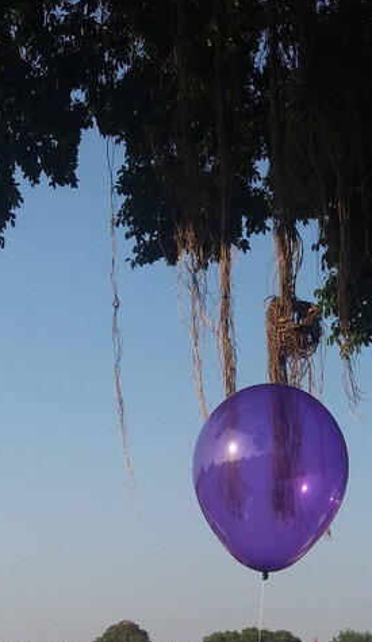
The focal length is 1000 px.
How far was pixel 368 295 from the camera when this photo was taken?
293 inches

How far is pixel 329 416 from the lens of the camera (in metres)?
5.22

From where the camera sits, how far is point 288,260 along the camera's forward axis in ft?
18.9

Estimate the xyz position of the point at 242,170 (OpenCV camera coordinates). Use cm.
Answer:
(39, -102, 713)

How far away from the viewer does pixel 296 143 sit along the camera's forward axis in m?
5.87

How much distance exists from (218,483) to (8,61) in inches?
139

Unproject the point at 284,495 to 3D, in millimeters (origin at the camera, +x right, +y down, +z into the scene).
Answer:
(496, 872, 4924)

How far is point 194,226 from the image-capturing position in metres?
6.05

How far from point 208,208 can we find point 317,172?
0.74 metres

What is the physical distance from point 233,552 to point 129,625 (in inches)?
2207

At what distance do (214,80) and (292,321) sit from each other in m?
1.48

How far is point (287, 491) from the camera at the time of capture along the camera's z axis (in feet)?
16.2

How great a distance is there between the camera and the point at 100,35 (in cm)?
707

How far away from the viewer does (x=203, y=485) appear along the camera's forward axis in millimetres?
5205

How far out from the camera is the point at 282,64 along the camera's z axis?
618 cm

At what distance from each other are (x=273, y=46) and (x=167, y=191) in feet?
3.38

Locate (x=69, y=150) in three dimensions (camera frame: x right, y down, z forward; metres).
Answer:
(-0.86, -1.24, 7.61)

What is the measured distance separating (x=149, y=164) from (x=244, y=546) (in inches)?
127
